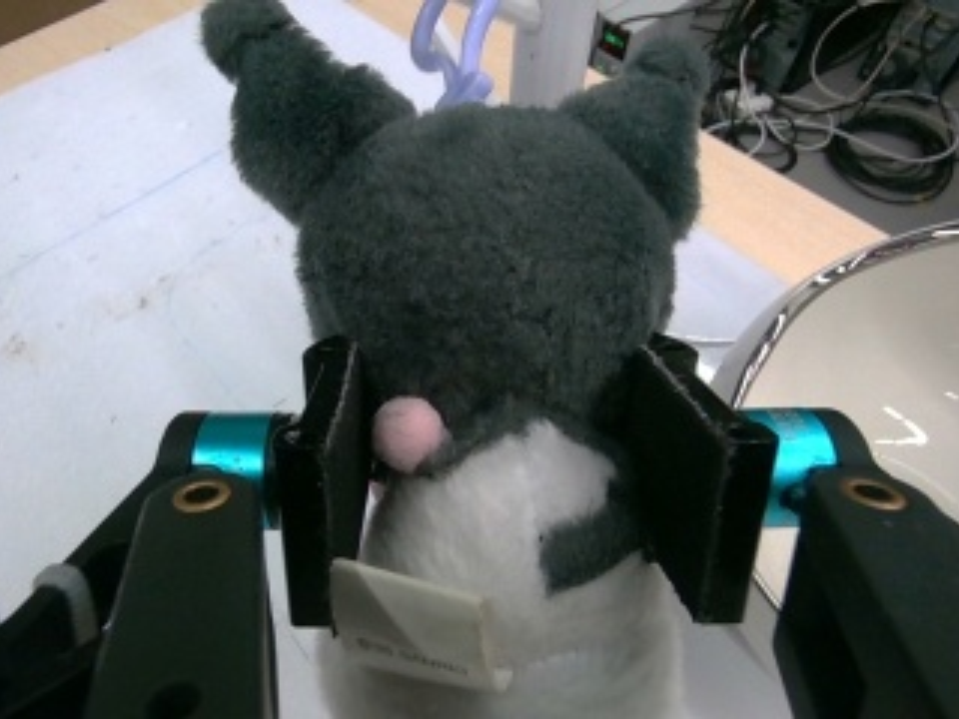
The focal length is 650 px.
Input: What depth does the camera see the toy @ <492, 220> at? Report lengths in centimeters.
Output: In camera coordinates, the toy @ <492, 220> has a depth of 7.5cm.
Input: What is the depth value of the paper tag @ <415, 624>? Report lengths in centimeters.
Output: In camera coordinates, the paper tag @ <415, 624> has a depth of 7.0cm.
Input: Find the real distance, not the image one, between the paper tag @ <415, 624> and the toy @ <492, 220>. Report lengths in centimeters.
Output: Measured point to point, the paper tag @ <415, 624> and the toy @ <492, 220> are 4.6cm apart.
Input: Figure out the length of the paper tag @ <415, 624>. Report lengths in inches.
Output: The longest side of the paper tag @ <415, 624> is approximately 0.7in.
